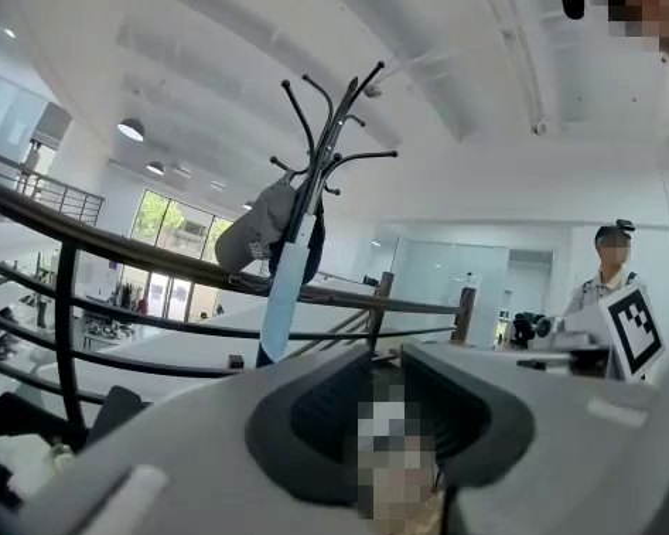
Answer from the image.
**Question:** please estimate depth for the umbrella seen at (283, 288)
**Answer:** Looks like 0.49 m.

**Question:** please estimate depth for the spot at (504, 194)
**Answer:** Looks like 2.02 m.

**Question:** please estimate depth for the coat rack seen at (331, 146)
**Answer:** Looks like 0.55 m.

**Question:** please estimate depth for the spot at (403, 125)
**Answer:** Looks like 2.78 m.

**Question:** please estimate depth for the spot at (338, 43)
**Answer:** Looks like 1.76 m.

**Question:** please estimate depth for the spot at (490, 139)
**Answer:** Looks like 2.18 m.

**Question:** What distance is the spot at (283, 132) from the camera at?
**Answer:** The depth is 3.65 m.

